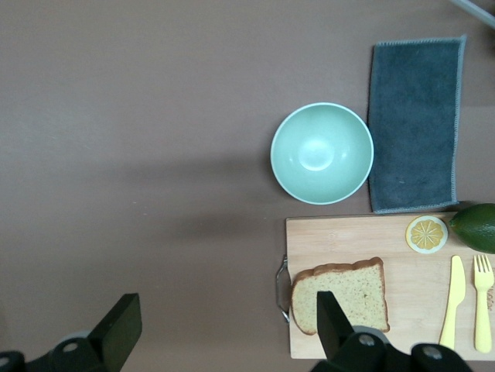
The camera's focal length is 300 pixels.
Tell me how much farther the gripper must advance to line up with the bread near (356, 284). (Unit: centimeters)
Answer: 26.7 centimeters
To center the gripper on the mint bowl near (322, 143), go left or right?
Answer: right
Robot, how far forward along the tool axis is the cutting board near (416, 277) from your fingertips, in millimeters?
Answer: 275 millimeters
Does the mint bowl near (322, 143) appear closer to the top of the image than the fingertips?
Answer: yes
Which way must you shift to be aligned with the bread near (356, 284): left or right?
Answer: right
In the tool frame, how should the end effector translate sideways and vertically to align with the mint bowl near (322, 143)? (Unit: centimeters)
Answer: 11.8 centimeters right / 9.0 centimeters up
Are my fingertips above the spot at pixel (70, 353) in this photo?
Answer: yes
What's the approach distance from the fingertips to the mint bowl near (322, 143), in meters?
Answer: 0.276 meters
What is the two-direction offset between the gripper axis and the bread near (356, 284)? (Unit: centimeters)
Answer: 17.4 centimeters right / 11.7 centimeters down
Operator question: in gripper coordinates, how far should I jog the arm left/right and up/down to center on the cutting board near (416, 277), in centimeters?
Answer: 26.8 centimeters right / 11.0 centimeters down
